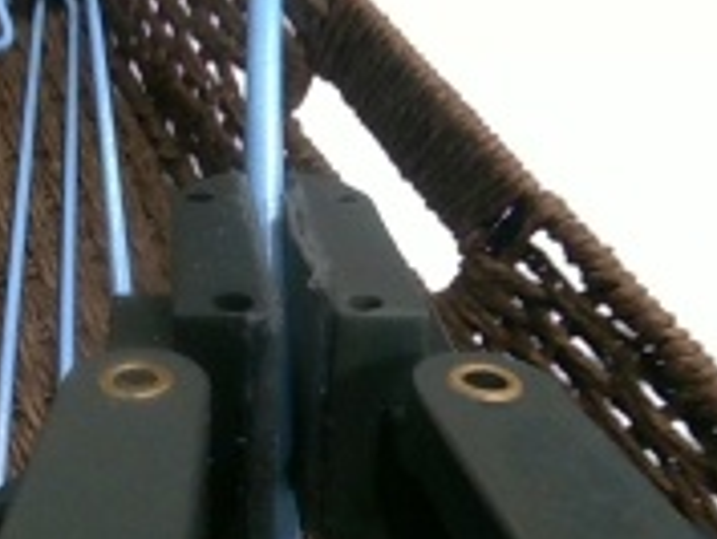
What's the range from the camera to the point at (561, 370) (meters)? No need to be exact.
0.24
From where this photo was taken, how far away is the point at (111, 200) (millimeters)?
305
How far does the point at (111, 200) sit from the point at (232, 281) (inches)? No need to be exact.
9
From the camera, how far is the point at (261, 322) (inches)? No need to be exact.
3
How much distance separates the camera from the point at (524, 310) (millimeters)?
238
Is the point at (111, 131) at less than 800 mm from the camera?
yes
